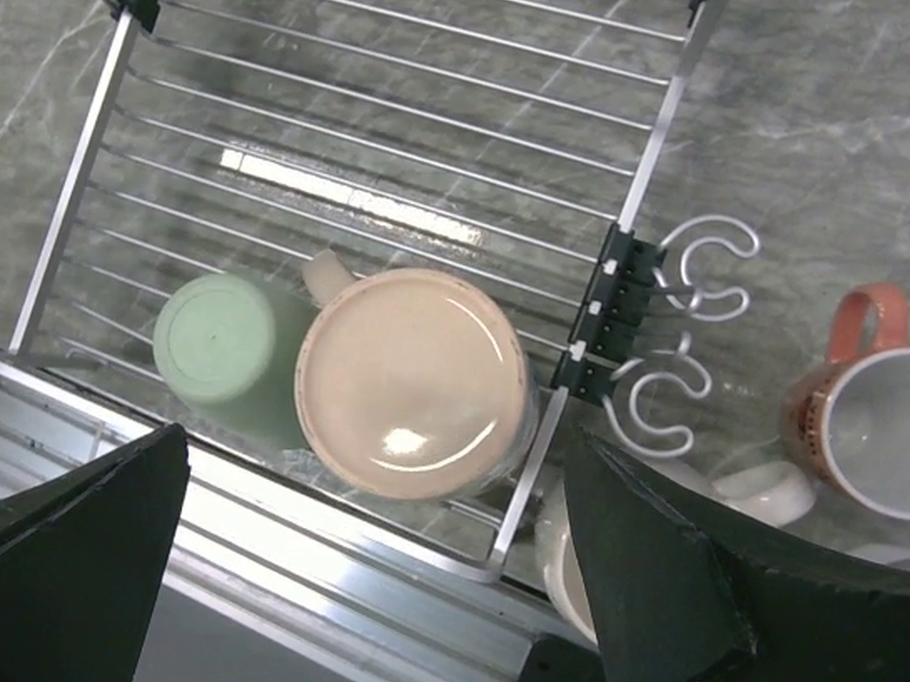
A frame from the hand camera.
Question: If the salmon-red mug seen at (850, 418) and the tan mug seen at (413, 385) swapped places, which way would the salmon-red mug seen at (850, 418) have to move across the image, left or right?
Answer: Left.

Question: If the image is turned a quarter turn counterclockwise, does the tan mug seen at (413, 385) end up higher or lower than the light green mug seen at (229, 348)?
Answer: Higher.

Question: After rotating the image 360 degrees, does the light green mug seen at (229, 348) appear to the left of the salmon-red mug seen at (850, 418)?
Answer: Yes.

